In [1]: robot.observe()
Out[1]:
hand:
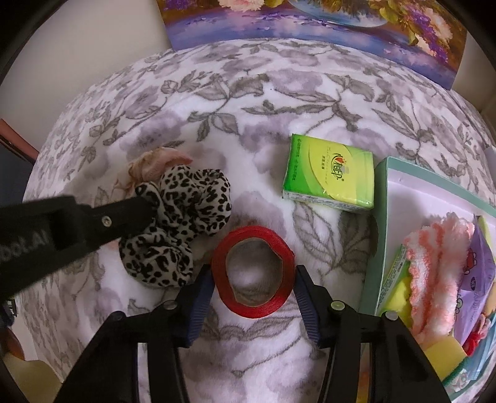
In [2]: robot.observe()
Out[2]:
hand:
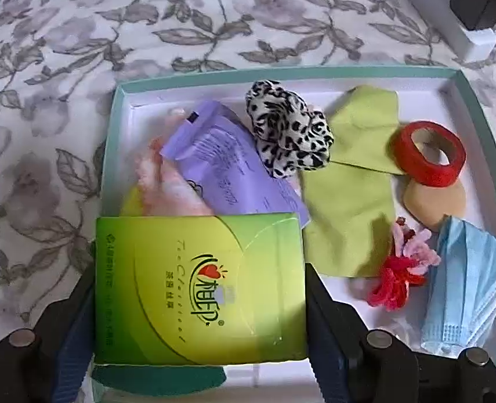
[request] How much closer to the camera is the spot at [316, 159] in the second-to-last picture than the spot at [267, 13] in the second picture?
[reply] 19.8cm
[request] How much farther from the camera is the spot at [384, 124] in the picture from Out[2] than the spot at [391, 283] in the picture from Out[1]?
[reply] 15.8cm
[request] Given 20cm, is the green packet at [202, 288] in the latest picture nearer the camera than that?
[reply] yes
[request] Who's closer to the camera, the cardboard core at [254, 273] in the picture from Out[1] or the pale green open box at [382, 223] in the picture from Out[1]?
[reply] the pale green open box
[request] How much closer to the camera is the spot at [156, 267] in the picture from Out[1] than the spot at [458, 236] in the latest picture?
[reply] 11.1cm
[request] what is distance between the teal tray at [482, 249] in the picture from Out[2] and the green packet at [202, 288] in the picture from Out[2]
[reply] 20.8cm
